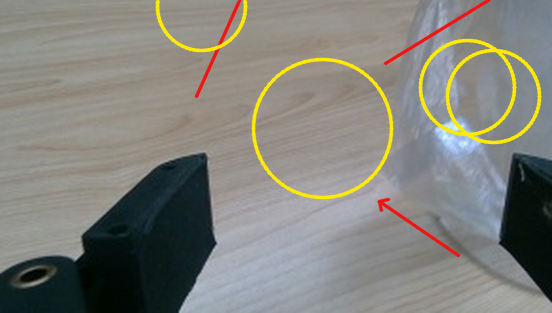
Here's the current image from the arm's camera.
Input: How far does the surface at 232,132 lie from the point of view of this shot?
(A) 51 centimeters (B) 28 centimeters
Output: (B)
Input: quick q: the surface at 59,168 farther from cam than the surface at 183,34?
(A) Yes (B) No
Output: (B)
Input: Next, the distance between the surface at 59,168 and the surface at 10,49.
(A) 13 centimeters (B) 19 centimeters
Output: (A)
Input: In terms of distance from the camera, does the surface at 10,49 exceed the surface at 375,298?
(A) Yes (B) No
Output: (A)
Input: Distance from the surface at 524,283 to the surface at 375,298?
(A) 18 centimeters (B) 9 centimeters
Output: (B)
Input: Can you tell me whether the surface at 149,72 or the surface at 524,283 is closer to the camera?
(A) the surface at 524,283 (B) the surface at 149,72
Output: (A)
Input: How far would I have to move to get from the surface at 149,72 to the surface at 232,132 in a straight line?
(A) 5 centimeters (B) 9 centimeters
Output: (B)
